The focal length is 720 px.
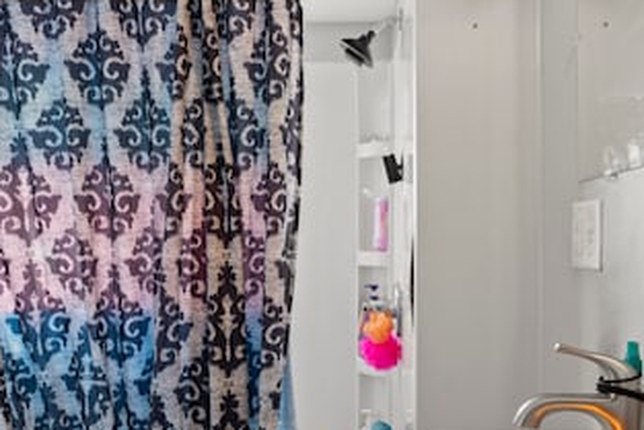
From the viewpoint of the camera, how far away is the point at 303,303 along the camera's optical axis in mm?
2816

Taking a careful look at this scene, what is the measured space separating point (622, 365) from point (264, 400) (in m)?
0.94

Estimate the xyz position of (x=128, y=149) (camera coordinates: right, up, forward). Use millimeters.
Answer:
(-477, 162, 1822)

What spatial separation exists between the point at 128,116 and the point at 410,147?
0.75 metres

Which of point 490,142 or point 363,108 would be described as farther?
point 363,108

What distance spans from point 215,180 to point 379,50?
1201 millimetres

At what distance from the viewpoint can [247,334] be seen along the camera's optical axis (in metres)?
1.81

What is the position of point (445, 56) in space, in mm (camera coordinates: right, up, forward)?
(309, 393, 1809)

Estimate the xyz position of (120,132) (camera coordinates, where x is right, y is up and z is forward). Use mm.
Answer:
(-498, 203, 1824)

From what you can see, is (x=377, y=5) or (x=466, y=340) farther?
(x=377, y=5)

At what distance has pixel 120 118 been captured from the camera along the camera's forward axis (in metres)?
1.82

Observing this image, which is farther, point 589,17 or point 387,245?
point 387,245

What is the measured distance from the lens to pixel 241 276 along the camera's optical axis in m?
1.81

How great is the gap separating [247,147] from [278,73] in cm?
20

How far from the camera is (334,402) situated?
9.20 ft

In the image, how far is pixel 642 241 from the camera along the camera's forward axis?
115 centimetres

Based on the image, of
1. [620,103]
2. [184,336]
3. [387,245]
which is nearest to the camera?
[620,103]

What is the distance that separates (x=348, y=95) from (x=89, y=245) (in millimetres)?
1338

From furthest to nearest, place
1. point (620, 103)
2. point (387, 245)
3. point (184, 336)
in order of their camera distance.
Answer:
point (387, 245) → point (184, 336) → point (620, 103)

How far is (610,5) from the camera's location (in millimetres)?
1267

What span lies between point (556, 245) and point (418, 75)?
0.54 metres

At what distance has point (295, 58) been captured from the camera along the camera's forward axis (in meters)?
1.84

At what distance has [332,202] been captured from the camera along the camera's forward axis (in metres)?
2.83
